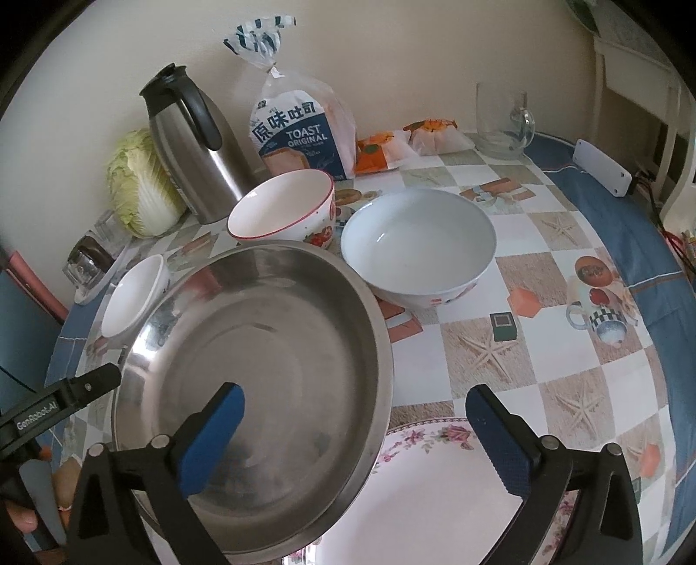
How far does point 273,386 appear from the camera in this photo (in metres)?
0.172

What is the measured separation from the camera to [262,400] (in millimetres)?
167

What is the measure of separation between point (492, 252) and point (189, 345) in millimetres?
254

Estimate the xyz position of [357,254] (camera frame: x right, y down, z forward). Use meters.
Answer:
(0.004, -0.039, 0.200)

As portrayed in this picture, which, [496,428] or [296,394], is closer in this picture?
[496,428]

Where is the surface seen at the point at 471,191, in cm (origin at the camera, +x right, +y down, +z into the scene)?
(14.5, -13.9, 28.1)

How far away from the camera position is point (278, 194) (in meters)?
0.278

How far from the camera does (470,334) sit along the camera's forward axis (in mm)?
188

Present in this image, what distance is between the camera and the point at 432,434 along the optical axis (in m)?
0.137

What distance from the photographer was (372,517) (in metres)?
0.126

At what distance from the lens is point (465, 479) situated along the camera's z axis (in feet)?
0.417

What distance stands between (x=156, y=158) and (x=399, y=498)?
0.545m

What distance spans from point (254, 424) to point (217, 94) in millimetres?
525

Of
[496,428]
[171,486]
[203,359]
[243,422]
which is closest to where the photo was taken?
[171,486]

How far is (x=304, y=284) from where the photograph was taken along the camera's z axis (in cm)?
19.7

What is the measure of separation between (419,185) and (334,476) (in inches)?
12.61

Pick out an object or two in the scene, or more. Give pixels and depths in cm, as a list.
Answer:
- red-rimmed bowl [282, 208]: 28.5 cm
- toast bag [296, 130]: 28.1 cm
- large white bowl [417, 243]: 21.6 cm
- steel basin [261, 365]: 18.3 cm
- flowered plate [426, 491]: 13.0 cm

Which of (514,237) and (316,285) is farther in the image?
(514,237)
